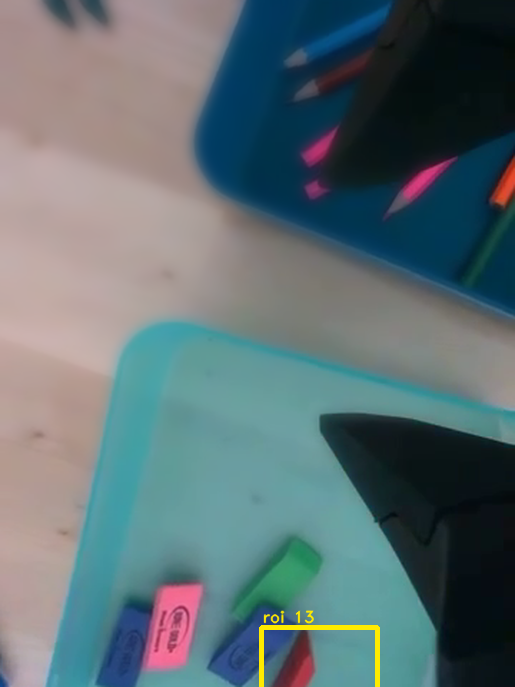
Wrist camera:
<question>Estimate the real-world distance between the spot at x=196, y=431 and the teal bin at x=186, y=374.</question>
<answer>2.9 centimeters</answer>
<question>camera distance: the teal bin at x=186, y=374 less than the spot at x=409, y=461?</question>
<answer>No</answer>
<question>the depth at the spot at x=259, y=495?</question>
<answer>23.1 centimeters</answer>
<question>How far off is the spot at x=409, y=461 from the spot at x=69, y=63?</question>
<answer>23.0 centimeters</answer>
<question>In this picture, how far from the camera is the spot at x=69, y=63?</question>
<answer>21.1 centimeters</answer>
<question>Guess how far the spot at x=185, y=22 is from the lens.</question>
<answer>20.9 centimeters</answer>
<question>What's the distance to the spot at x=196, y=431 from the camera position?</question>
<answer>22.8 centimeters</answer>
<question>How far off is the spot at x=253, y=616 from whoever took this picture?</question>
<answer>22.2 centimeters</answer>
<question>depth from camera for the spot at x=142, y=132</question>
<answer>21.4 centimeters</answer>
